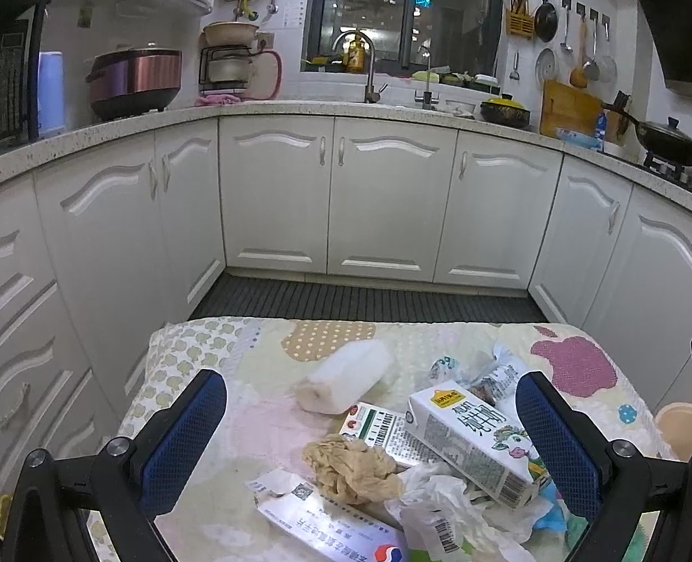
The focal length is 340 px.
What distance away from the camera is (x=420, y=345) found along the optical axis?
0.403 meters

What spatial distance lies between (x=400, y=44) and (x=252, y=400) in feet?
6.322

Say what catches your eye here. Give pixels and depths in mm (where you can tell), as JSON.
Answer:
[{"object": "flat medicine box", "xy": [332, 536], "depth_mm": 187}, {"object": "milk carton", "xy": [472, 441], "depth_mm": 195}, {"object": "patterned cloth", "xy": [198, 363]}, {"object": "white roll", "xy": [346, 377], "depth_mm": 288}, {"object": "crumpled brown paper", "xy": [354, 466], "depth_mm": 206}]

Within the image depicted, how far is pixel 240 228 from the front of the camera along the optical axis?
1402 mm

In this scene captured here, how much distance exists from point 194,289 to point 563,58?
193.0 centimetres

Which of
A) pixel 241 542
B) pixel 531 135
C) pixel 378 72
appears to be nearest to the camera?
pixel 241 542

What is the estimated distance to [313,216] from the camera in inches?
53.55

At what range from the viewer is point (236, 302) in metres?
1.339

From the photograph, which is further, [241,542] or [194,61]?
[194,61]

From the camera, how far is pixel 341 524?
0.196 metres

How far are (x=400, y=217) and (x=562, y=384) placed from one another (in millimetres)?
1063

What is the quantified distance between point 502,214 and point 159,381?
4.394ft

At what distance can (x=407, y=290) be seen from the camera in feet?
4.902

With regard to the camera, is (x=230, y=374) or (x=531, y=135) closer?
(x=230, y=374)

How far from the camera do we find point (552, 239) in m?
1.248

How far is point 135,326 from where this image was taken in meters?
0.802

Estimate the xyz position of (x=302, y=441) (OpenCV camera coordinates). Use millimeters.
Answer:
(-40, 141, 280)

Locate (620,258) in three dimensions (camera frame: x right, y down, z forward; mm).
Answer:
(839, -72, 811)
